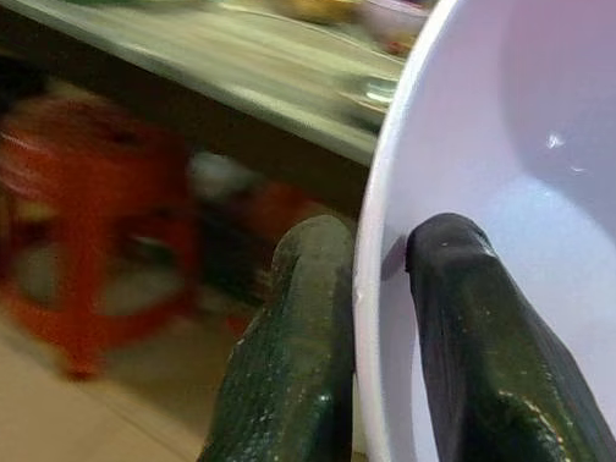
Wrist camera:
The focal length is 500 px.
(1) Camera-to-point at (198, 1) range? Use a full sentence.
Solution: Along the camera's viewing axis, the point at (198, 1) is 78 centimeters out.
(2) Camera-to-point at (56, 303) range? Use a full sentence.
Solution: Along the camera's viewing axis, the point at (56, 303) is 97 centimeters out.
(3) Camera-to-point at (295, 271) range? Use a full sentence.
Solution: Along the camera's viewing axis, the point at (295, 271) is 7 centimeters out.
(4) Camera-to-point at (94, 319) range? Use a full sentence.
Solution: Along the camera's viewing axis, the point at (94, 319) is 91 centimeters out.
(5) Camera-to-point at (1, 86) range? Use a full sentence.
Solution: Along the camera's viewing axis, the point at (1, 86) is 89 centimeters out.
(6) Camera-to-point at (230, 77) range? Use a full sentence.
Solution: Along the camera's viewing axis, the point at (230, 77) is 49 centimeters out.
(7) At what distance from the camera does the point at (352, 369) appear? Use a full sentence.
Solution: The distance from the camera to the point at (352, 369) is 6 centimeters.
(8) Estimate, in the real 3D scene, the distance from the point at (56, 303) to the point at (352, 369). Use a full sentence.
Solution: Measured in 3D, the distance from the point at (56, 303) to the point at (352, 369) is 103 centimeters.
